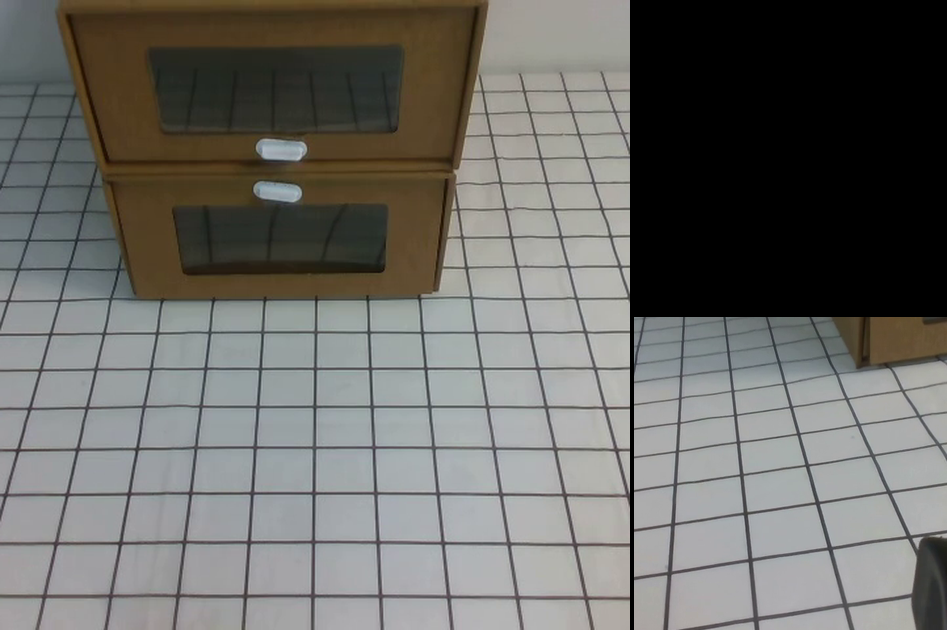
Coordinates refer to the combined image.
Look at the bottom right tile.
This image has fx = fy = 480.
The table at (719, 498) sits 32.5 cm from the camera.
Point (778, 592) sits 26.6 cm from the camera.
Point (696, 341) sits 51.1 cm from the camera.
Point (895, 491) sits 32.1 cm from the camera.
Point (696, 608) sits 26.0 cm from the camera.
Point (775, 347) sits 48.7 cm from the camera.
